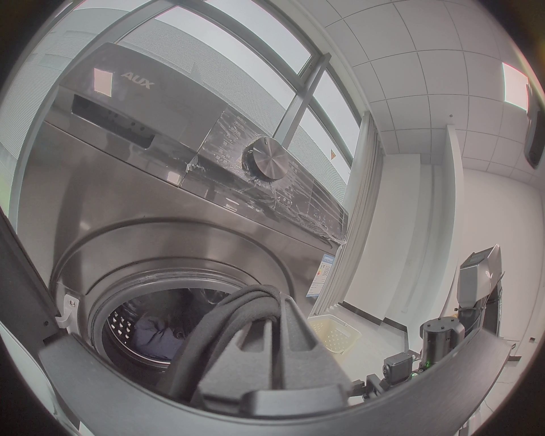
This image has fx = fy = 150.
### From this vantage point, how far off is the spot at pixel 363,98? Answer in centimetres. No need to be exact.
About 150cm.

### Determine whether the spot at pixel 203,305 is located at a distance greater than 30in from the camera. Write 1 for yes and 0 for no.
0

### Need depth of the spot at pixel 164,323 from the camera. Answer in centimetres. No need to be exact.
It's about 29cm away.

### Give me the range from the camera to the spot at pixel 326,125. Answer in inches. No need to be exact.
It's about 55in away.

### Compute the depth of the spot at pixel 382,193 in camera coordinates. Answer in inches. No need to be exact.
The camera is 87in from the spot at pixel 382,193.

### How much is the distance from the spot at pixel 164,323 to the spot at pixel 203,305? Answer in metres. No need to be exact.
roughly 0.13m

